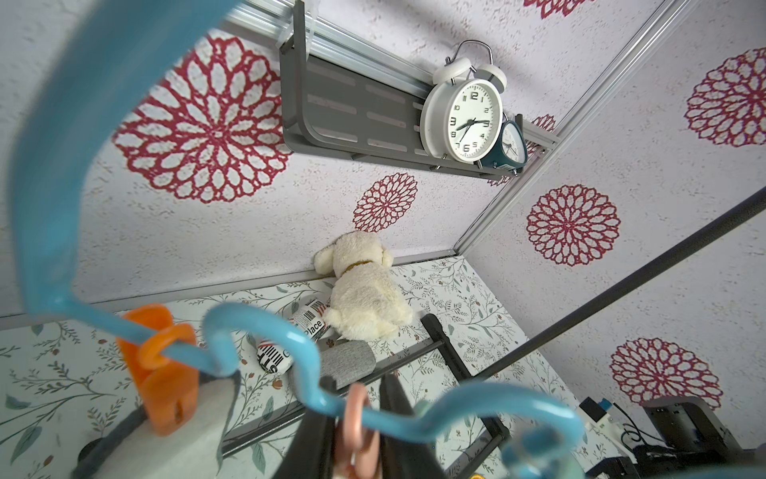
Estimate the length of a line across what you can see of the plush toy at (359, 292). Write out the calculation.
True size: about 22.6 cm
Edge pixels: (338, 238), (377, 338)
Size in the image = sqrt((377 - 338)^2 + (338 - 238)^2) = 107 px
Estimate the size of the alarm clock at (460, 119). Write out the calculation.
True size: about 13.2 cm
Edge pixels: (454, 158), (471, 65)
Size in the image = sqrt((471 - 454)^2 + (158 - 65)^2) = 95 px
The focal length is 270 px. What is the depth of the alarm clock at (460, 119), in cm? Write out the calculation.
Distance from the camera = focal length * true size / size in the image = 270 * 13.2 / 95 = 37.5 cm
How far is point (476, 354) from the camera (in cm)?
67.6
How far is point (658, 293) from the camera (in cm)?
63.2
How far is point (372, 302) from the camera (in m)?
0.489
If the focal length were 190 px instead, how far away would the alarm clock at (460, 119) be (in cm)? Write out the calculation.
Distance from the camera = focal length * true size / size in the image = 190 * 13.2 / 95 = 26.4 cm
